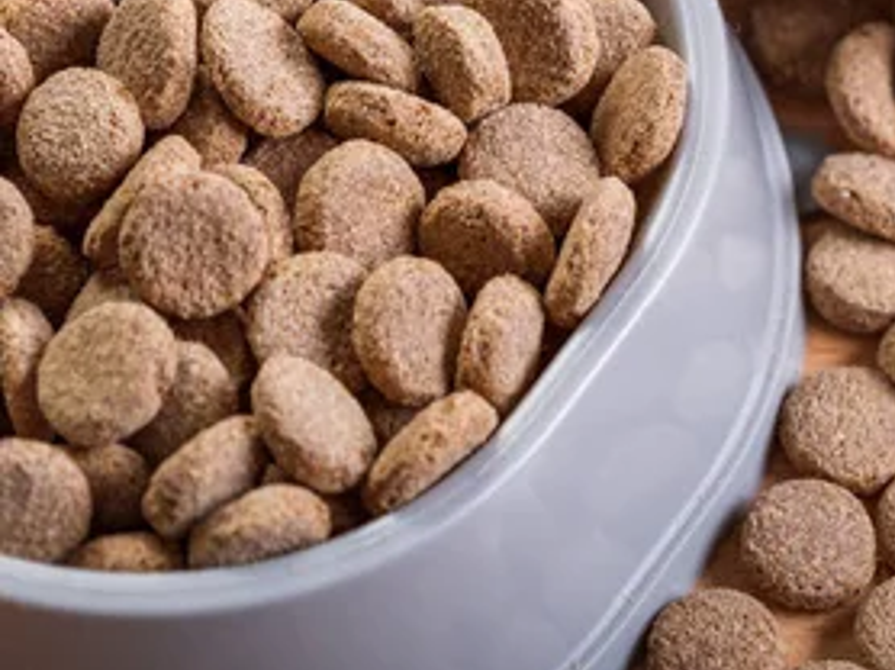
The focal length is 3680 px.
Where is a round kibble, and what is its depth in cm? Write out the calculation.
Location: (590, 252)
Edge pixels: (558, 323), (622, 181)
Size in the image = sqrt((622 - 558)^2 + (323 - 181)^2) = 156 px
True size ≈ 1.7 cm
Depth = focal length * true size / size in the image = 3680 * 1.7 / 156 = 40.1 cm
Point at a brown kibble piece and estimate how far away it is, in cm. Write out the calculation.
Location: (194, 246)
Edge pixels: (120, 233), (268, 259)
Size in the image = sqrt((268 - 120)^2 + (259 - 233)^2) = 150 px
True size ≈ 1.6 cm
Depth = focal length * true size / size in the image = 3680 * 1.6 / 150 = 39.3 cm
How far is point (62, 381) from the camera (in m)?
0.394
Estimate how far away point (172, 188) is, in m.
0.401
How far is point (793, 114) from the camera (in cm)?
48.5
